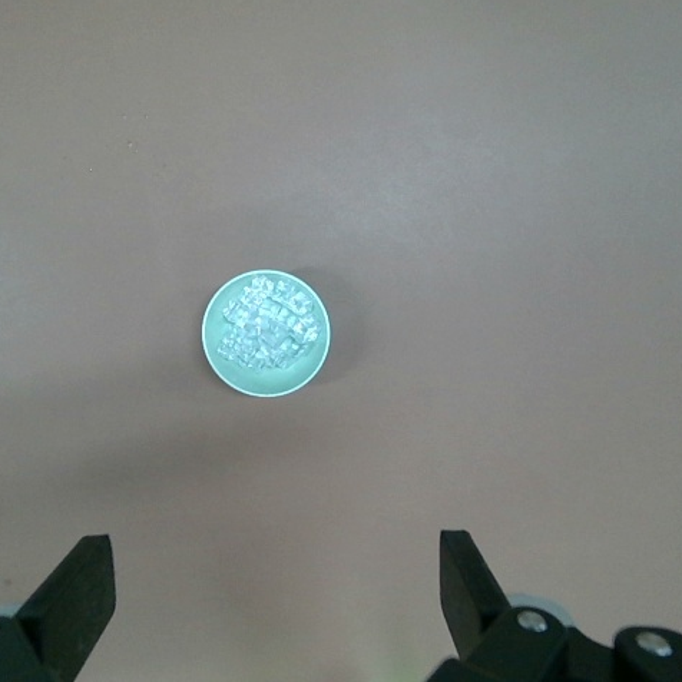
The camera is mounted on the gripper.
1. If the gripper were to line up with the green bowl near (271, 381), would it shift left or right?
left
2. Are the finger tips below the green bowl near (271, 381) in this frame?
yes
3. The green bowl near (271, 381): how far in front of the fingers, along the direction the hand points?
447mm
